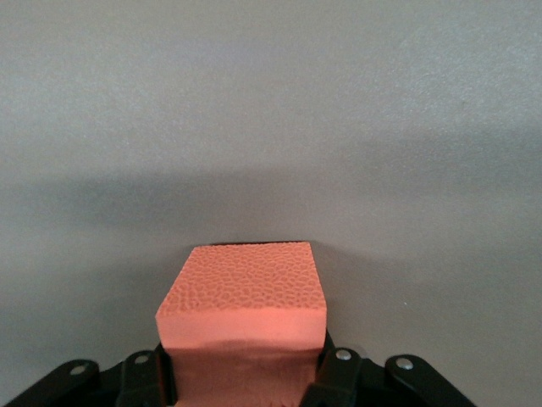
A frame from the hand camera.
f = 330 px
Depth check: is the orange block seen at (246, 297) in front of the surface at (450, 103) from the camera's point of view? Yes.
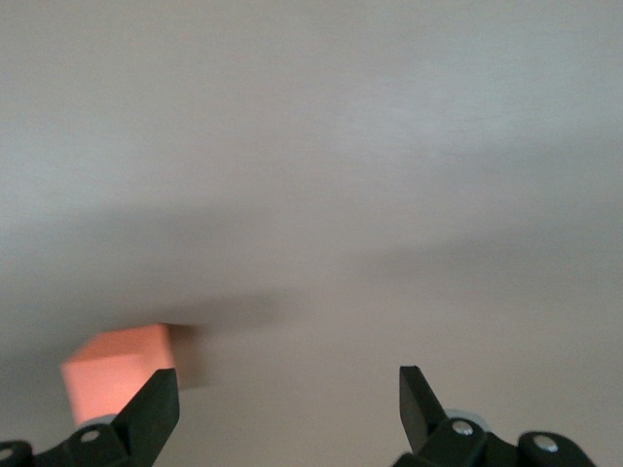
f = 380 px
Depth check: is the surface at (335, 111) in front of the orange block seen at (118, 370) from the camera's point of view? No.
